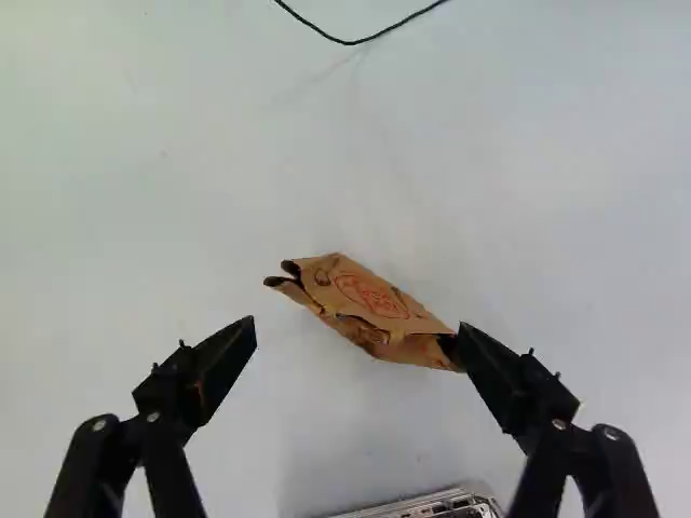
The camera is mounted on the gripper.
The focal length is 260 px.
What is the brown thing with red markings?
It looks like a crumpled brown paper bag or packet.
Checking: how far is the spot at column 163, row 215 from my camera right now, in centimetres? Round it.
79 cm
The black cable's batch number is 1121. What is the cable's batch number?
1121
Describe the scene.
Two black gripper fingers reach over a plain white surface, with a crumpled brown paper item with red print between them. A thin black cable curves along the top edge, and part of a silvery object shows at the bottom.
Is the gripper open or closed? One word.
Open
